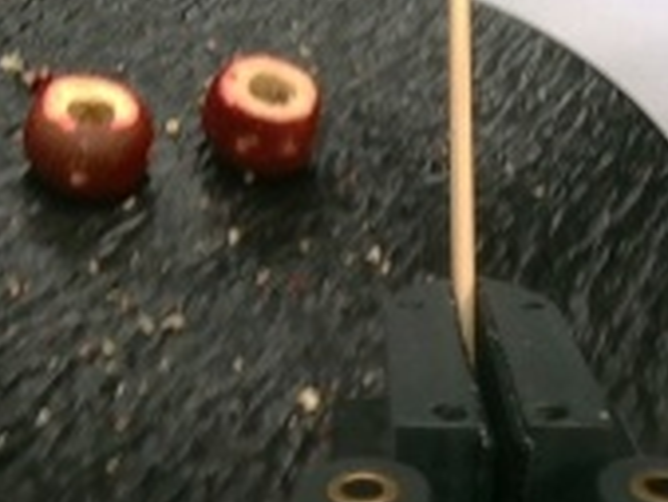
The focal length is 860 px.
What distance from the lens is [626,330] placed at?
191mm

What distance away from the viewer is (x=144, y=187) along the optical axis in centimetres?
21.6

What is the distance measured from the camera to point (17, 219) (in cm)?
19.9

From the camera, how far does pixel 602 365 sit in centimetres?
18.4

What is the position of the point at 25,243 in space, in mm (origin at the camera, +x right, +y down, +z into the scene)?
(-68, -2, 194)

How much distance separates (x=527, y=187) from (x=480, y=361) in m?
0.144

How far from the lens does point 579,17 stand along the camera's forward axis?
12.71 inches

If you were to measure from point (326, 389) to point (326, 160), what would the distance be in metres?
0.076

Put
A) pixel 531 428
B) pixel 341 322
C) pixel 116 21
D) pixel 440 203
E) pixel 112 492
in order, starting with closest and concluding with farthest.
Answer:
pixel 531 428
pixel 112 492
pixel 341 322
pixel 440 203
pixel 116 21

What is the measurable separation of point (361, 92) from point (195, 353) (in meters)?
0.106

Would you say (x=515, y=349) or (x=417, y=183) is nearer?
(x=515, y=349)

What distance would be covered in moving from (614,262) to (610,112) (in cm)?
5.6

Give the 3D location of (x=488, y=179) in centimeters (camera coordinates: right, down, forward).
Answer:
(4.2, -1.9, 23.3)

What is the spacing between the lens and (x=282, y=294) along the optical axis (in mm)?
197

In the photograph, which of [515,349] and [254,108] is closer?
[515,349]

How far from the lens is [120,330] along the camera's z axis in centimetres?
18.2

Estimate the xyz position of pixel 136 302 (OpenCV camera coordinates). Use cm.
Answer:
(-4.3, 1.1, 18.9)

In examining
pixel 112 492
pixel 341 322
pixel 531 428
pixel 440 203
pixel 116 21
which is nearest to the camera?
pixel 531 428

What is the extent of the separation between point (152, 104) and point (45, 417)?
0.104 meters

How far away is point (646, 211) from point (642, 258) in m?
0.017

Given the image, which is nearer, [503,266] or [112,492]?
[112,492]

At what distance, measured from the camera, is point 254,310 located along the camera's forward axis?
0.192 metres

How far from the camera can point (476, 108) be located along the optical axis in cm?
25.1
